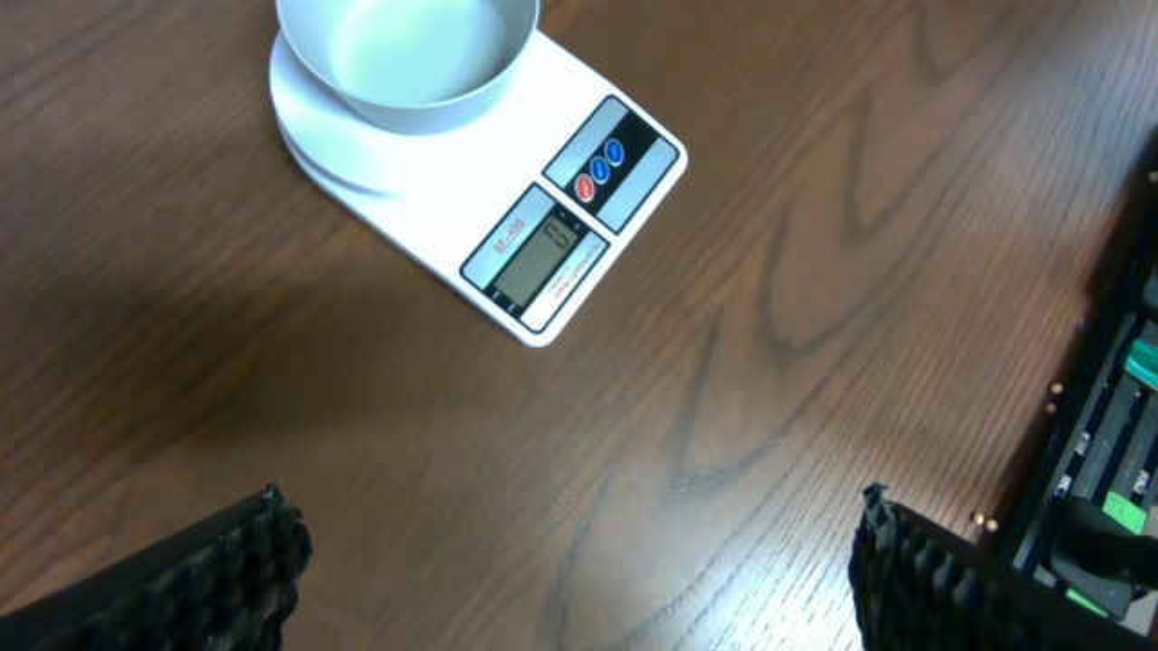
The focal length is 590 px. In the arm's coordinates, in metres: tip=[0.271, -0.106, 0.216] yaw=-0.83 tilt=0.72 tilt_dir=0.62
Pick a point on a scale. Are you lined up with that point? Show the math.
Scale: at (512, 199)
Spot straight below the gripper: (534, 495)
Offset right in the image ≈ -0.018 m
Offset up in the image ≈ 0.156 m
Image right, in the arm's axes = (cos(yaw), sin(yaw)) = (cos(-0.83), sin(-0.83)) = (0.675, -0.738)
Image up, in the arm's axes = (-sin(yaw), cos(yaw)) = (0.738, 0.675)
Move = offset right · image right + offset up · image up = -0.018 · (0.675, -0.738) + 0.156 · (0.738, 0.675) = (0.103, 0.119) m
Goal = tip + move = (0.271, -0.106) + (0.103, 0.119) = (0.374, 0.013) m
Distance to move = √(0.103² + 0.119²) = 0.157 m
Lined up (within 0.02 m)? 0.157 ≥ 0.02, so no
